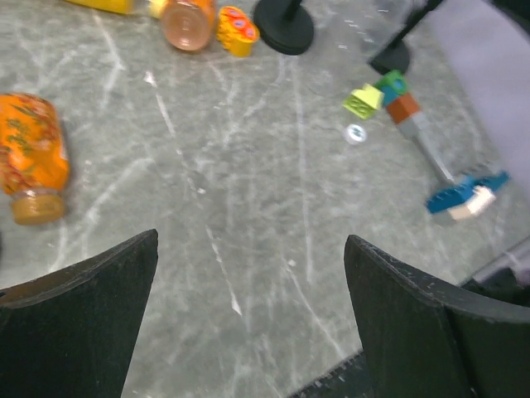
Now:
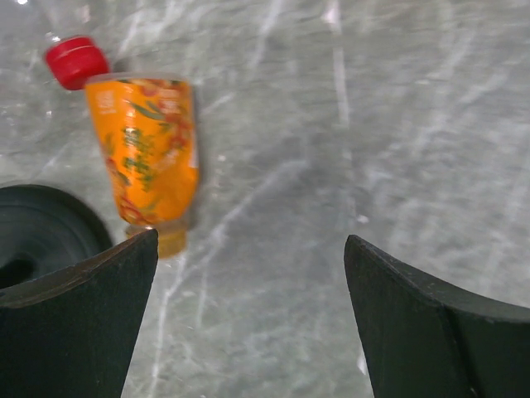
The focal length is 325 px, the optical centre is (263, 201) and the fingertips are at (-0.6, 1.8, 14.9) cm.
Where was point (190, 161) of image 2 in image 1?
[60, 153]
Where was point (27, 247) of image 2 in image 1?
out of view
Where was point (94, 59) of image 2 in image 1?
out of view
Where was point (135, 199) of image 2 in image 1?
[16, 162]
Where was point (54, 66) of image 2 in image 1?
out of view
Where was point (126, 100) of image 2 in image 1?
[8, 103]
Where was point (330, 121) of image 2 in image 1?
[162, 133]
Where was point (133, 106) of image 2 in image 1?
[13, 106]
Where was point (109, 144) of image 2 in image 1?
out of view
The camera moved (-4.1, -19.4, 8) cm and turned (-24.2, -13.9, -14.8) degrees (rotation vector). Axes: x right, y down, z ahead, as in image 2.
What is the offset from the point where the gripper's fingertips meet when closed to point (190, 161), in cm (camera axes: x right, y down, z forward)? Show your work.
Same point in image 1: (60, 153)
Lens distortion: small
With the camera's turn undone = (60, 153) rotated by (24.2, 13.9, 14.8) degrees = (167, -38)
Parallax in y = -38 − 161 = -199 px
Pixels from centre = -38 − 201 = -239 px
Depth = (focal length × move down − pixels from centre × move ahead) ÷ parallax = (325 × (-19.4) − (-239) × 8) ÷ (-199) = (-6305 − (-1912)) ÷ (-199) = -4393 ÷ (-199) = 22.1 cm
Right of the camera = (x − centre x) × depth ÷ focal length = (190 − 263) × 22.1 ÷ 325 = -5.0 cm
Down from the camera = (y − centre y) × depth ÷ focal length = (161 − 201) × 22.1 ÷ 325 = -2.7 cm
Offset = (right, down, depth) − fingertips = (-5.0, -2.7, 22.1) − (-0.6, 1.8, 14.9) = (-4.4, -4.5, 7.2) cm
Between the fingers? no
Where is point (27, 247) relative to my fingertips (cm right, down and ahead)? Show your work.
Same point in image 1: out of view, so can't triangulate
Depth by eye ≈ 22.5 cm
Right of the camera ≈ -16.6 cm
Down from the camera ≈ 3.3 cm
Offset = (right, down, depth) − fingertips = (-16.6, 3.3, 22.5) − (-0.6, 1.8, 14.9) = (-16.0, 1.5, 7.6) cm
Between the fingers? no
